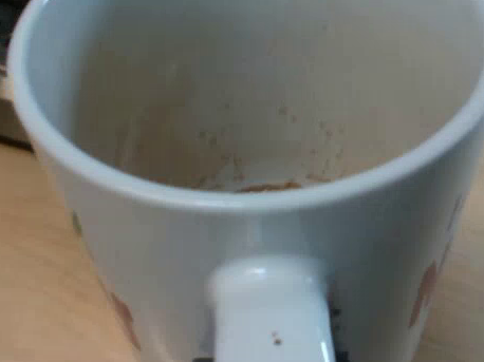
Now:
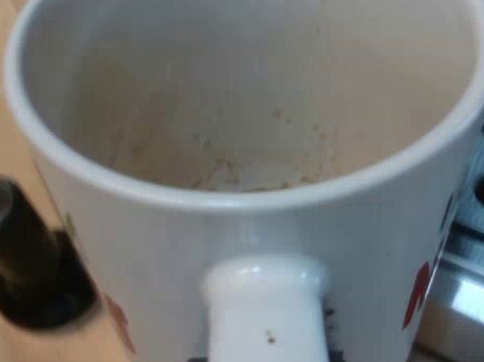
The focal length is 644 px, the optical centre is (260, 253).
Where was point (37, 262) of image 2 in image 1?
out of view
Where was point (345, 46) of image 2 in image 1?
out of view
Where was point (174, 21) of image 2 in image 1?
out of view
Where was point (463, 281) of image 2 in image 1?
hidden
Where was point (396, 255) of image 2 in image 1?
moved
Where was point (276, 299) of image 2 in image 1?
moved
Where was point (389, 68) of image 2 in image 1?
out of view
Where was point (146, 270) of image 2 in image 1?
moved
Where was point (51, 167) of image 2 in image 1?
moved
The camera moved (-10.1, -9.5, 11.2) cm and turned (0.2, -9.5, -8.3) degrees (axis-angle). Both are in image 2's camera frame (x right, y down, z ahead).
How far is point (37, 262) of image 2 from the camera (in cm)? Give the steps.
Match in image 1: out of view, so can't triangulate
Depth by eye ≈ 26.4 cm
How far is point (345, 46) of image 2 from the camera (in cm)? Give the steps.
Match in image 1: out of view, so can't triangulate
Depth by eye ≈ 14.5 cm
